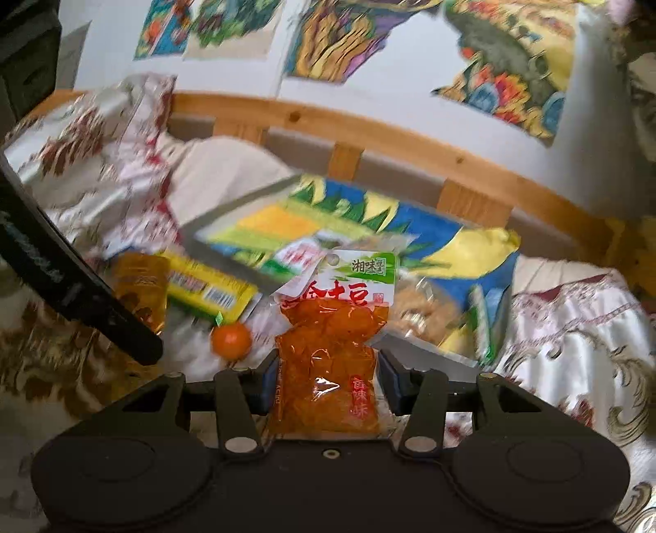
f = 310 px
1. Need depth of the wooden bed rail at [410, 140] from the camera. Measure in millimeters. Number only.
422
2. Need depth of the orange snack bag at [328, 369] from the camera. Measure in millimeters. Number only.
126
3. Need depth of the spot at pixel [231, 400] from the camera. Measure in millimeters. Number only.
74
